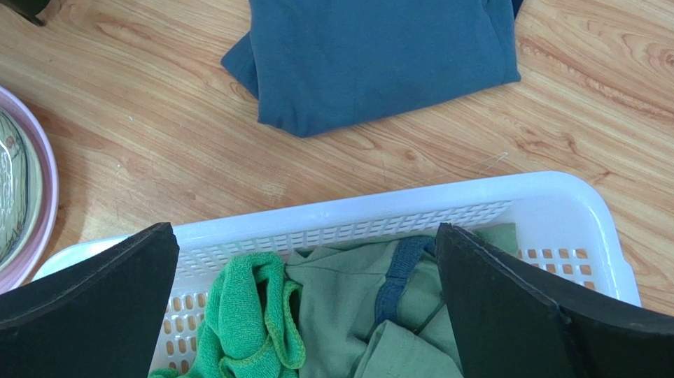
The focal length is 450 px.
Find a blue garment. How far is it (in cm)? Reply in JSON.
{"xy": [380, 38], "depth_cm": 35.3}
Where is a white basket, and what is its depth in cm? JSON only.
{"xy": [554, 206], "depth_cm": 28.1}
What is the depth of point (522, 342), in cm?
8.9
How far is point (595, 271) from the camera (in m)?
0.27
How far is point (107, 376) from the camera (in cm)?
10.0
